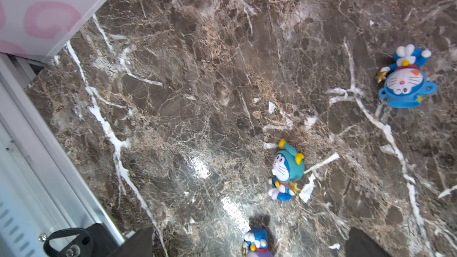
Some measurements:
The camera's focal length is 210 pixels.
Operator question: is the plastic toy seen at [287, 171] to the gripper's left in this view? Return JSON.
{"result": false}
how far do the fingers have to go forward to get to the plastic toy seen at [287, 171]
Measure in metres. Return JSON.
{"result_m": 0.078}
